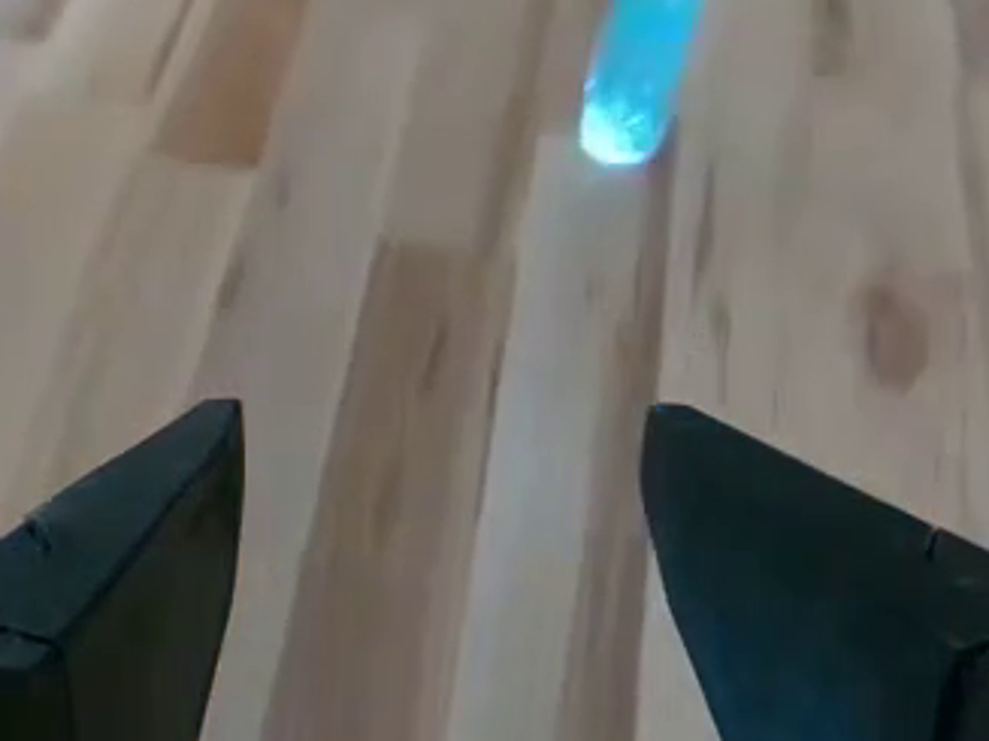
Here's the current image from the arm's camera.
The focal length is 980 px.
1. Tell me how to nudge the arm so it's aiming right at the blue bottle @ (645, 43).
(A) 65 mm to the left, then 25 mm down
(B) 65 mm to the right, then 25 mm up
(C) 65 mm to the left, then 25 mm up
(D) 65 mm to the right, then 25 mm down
B
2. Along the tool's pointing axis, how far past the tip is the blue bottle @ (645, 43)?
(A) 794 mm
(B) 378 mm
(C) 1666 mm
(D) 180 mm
D
